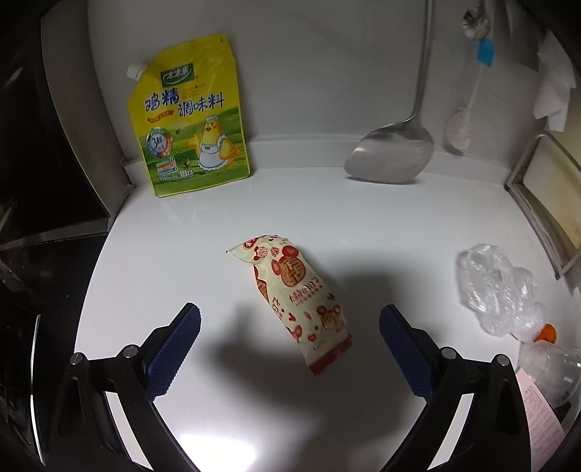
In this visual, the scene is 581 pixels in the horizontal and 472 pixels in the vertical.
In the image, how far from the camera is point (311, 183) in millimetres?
251

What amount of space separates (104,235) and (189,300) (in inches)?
6.51

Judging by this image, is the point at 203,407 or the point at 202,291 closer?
the point at 203,407

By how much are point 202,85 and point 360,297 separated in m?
0.25

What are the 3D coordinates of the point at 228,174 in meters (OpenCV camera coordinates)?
(-0.072, -0.080, 0.243)

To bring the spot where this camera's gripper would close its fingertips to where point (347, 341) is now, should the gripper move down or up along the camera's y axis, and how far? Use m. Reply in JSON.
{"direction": "down", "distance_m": 0.029}

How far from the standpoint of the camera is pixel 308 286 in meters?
0.13

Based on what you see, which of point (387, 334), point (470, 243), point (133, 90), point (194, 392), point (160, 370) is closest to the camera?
point (160, 370)

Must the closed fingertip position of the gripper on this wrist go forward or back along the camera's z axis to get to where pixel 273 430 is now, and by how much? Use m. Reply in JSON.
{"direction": "back", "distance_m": 0.024}

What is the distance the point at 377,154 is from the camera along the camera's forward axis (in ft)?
0.63

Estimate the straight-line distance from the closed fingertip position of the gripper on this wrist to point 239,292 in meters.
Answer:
0.06

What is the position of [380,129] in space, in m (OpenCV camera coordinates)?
(0.081, -0.103, 0.170)

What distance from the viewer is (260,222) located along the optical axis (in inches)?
8.44

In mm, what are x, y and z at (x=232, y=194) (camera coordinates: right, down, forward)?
(-66, -55, 241)

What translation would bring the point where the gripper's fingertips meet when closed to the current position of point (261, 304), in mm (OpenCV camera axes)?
(-22, 12, 33)

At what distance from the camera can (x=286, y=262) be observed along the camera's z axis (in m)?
0.14

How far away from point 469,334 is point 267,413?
179mm

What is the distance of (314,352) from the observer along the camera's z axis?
0.12 m

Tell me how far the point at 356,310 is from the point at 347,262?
44 millimetres

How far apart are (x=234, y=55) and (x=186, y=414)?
0.32 meters

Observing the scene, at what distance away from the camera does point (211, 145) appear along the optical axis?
0.21 m

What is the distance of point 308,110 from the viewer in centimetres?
21.8

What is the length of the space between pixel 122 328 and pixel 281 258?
155mm

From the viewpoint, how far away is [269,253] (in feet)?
0.50

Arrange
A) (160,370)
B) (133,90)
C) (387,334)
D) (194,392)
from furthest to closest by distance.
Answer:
(133,90) > (194,392) > (387,334) > (160,370)

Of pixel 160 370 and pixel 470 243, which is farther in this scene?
pixel 470 243

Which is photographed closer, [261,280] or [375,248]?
[261,280]
